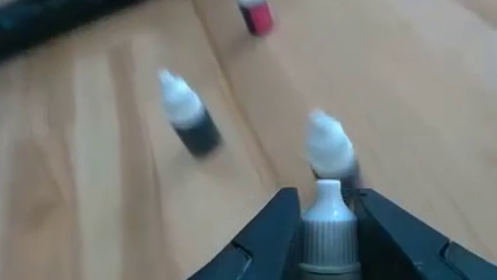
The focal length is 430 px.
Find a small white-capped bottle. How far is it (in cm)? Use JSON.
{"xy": [187, 114], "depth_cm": 20.3}
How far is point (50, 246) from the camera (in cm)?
20.9
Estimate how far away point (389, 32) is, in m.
0.250
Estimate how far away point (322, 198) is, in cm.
10.3
